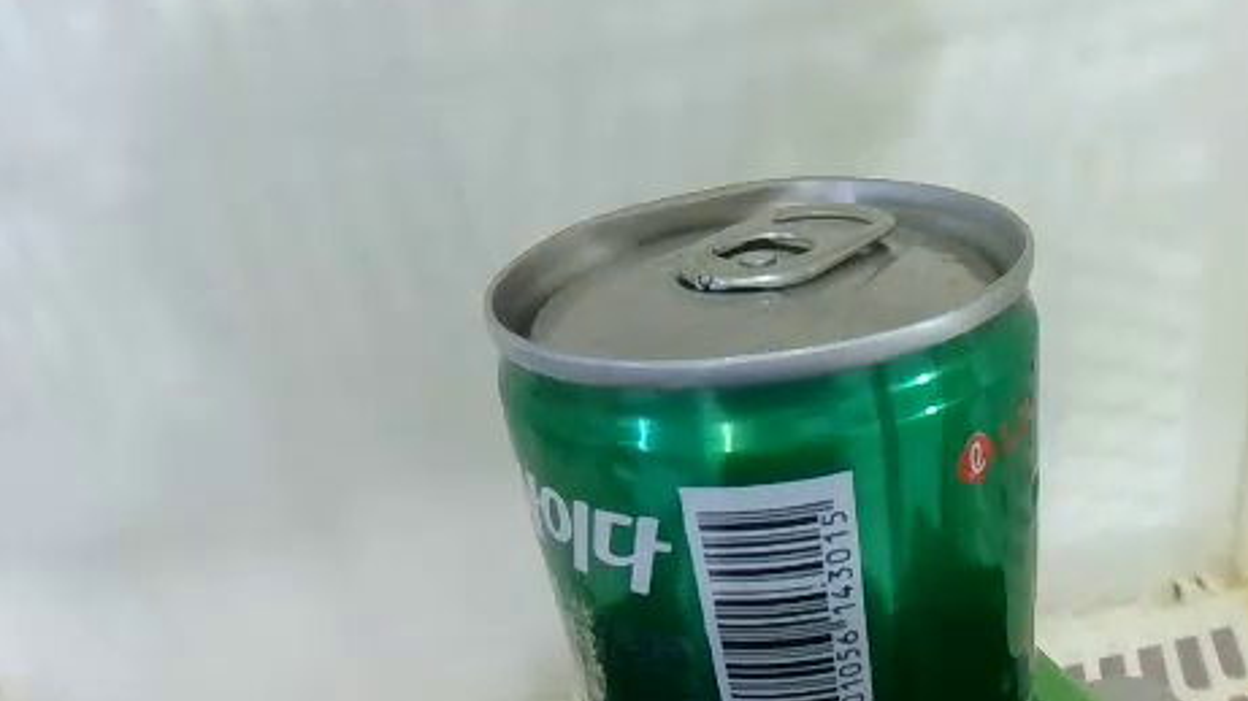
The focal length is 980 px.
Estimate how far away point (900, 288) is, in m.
0.093
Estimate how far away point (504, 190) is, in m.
0.185
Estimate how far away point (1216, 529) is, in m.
0.246
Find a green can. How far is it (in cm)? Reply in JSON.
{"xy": [764, 382], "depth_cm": 8.3}
